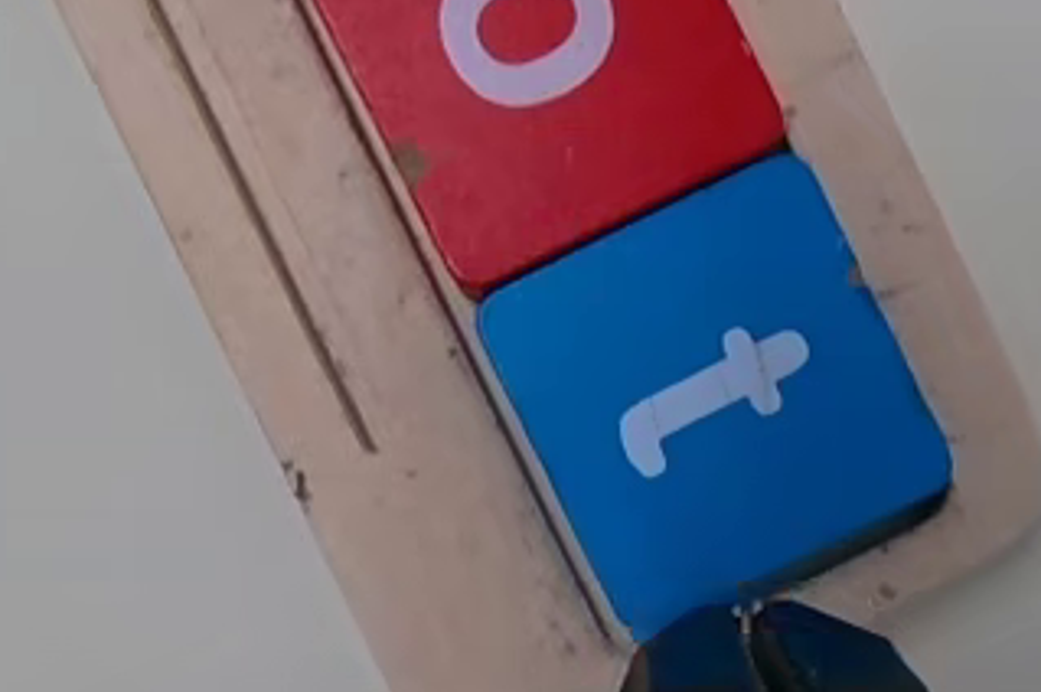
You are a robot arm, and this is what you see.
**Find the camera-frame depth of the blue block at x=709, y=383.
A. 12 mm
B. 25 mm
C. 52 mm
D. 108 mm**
D.

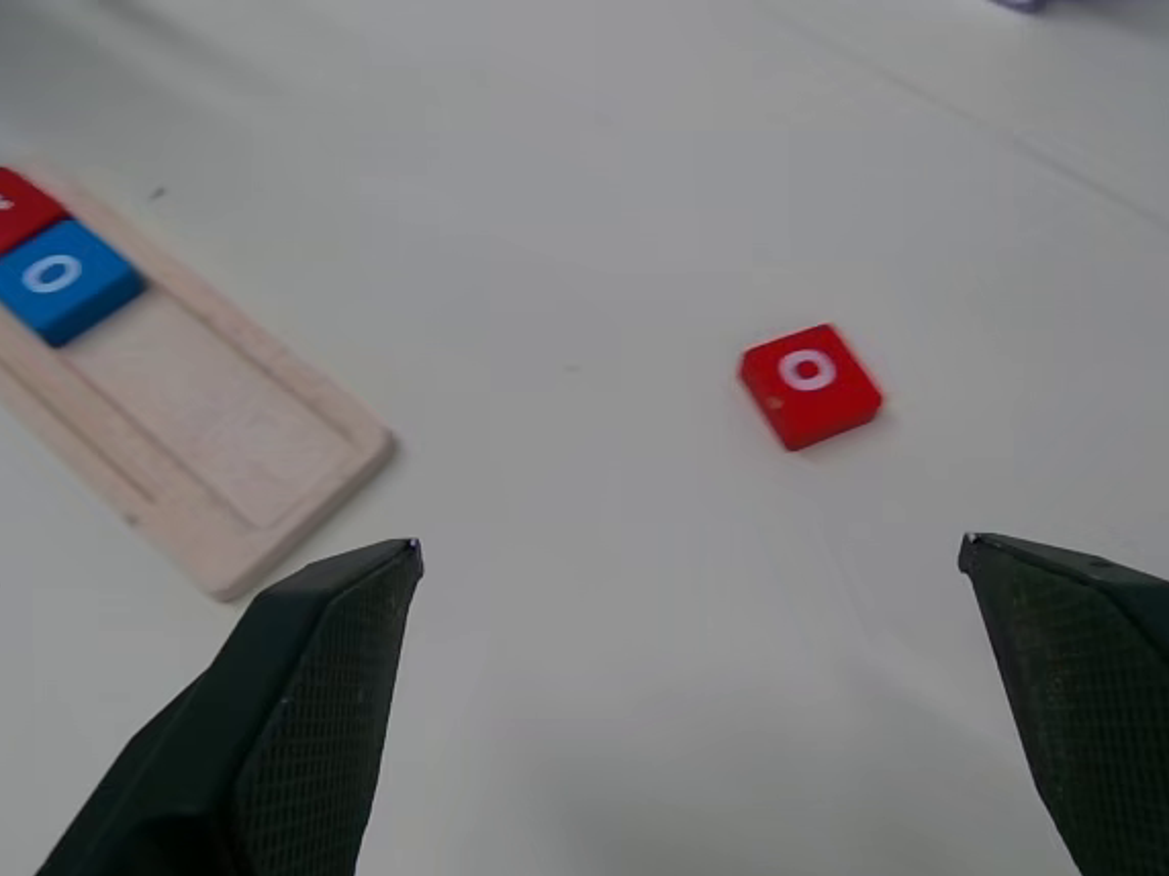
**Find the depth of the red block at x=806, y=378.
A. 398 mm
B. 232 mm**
B.

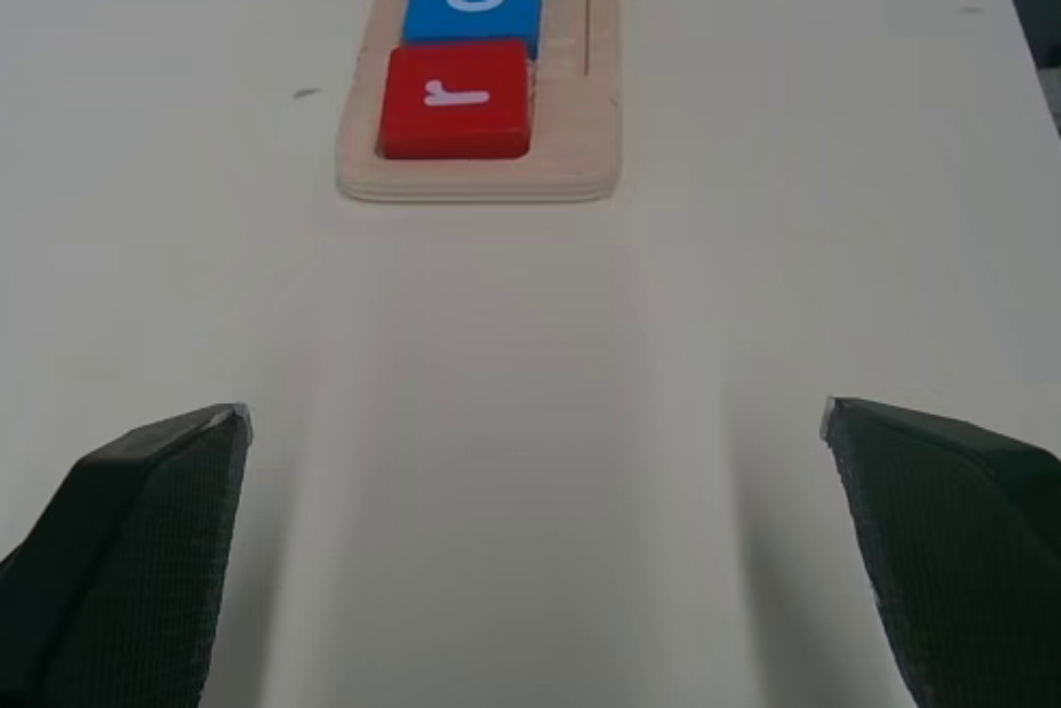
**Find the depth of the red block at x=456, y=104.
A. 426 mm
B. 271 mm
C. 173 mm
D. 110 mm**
C.

